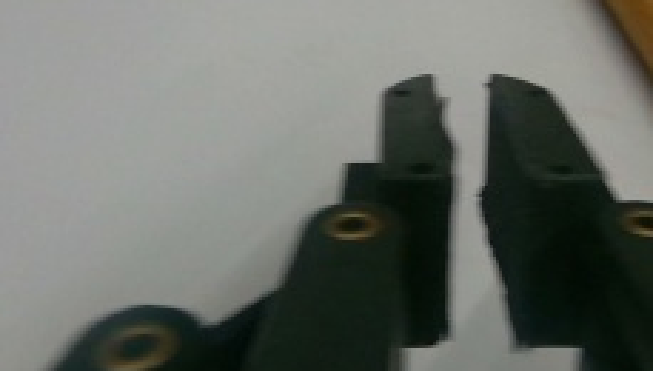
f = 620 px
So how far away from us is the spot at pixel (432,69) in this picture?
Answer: about 0.175 meters
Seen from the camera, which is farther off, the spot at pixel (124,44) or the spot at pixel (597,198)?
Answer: the spot at pixel (124,44)
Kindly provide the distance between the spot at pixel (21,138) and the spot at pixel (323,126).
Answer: about 0.072 meters
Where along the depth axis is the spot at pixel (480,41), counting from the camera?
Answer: about 0.181 meters
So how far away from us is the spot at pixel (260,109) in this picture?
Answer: about 0.166 meters
